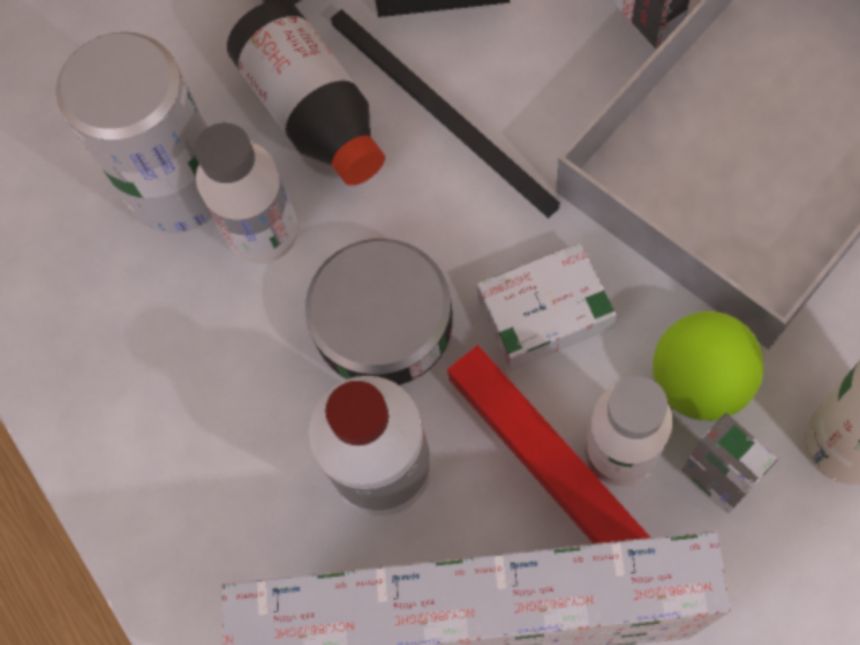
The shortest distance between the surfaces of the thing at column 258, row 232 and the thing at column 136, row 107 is 0.7 cm.
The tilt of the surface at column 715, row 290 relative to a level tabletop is 90 degrees.
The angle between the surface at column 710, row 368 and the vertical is 68 degrees.
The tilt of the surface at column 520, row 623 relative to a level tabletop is 0 degrees.
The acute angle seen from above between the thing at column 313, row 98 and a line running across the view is 56 degrees.
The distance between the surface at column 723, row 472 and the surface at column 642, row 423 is 6.4 cm.
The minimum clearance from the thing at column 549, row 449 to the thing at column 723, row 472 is 4.4 cm.
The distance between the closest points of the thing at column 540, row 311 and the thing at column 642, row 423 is 5.0 cm.
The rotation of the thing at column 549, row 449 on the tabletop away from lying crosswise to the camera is 51 degrees.
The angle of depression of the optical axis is 69 degrees.
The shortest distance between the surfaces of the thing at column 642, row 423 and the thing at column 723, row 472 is 1.5 cm.
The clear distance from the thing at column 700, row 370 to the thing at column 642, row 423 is 1.1 cm.
